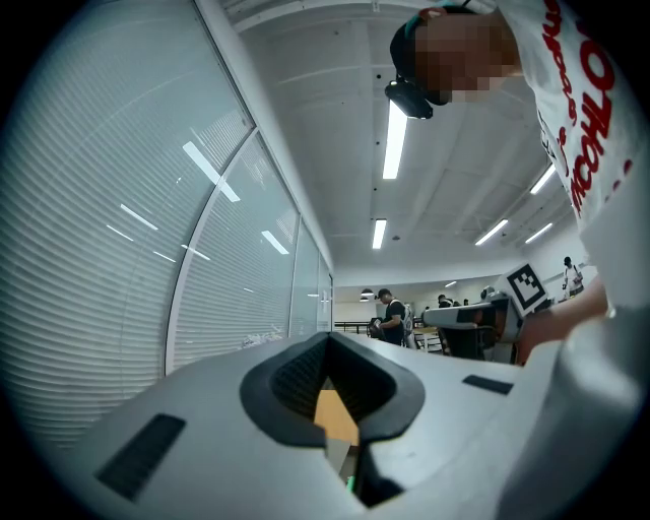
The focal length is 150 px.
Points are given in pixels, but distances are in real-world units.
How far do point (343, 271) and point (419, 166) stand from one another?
315.0 centimetres

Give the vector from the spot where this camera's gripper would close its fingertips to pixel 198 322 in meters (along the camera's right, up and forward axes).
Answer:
(-0.521, -0.201, 0.383)

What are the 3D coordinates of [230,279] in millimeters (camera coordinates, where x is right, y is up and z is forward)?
(-481, -101, 700)

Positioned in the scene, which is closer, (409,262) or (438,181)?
(438,181)

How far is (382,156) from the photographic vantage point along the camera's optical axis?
2.168 metres

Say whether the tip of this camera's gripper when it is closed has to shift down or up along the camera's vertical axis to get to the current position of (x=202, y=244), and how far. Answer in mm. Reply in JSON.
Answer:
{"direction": "up", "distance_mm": 120}

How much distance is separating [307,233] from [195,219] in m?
1.590

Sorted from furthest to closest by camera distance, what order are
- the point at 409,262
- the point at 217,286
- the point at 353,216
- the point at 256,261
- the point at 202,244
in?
the point at 409,262 → the point at 353,216 → the point at 256,261 → the point at 217,286 → the point at 202,244

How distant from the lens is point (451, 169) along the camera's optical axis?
7.038 feet

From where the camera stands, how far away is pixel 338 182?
2.625m

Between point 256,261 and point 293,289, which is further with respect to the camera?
point 293,289

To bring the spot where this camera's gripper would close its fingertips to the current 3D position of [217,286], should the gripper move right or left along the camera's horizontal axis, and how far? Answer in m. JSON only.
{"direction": "left", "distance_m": 0.504}

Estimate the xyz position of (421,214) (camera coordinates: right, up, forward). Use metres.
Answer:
(2.374, 1.108, 3.316)

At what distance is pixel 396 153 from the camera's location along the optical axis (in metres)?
1.420

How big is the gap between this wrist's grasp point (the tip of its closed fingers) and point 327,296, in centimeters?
316.1

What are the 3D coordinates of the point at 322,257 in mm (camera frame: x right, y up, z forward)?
(-50, 46, 2915)

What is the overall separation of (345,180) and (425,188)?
1665 millimetres

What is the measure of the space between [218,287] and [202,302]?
11.0 centimetres

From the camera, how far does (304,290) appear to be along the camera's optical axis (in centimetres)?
179.5

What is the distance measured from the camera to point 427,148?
75.44 inches

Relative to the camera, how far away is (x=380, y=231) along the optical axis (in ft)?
9.120

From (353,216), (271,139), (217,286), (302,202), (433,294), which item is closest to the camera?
(217,286)

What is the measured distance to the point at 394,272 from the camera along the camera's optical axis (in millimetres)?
4093

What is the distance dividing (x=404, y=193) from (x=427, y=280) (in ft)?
8.333

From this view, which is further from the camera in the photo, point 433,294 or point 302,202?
point 433,294

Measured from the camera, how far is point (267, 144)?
1000 millimetres

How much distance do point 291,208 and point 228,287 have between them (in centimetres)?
112.9
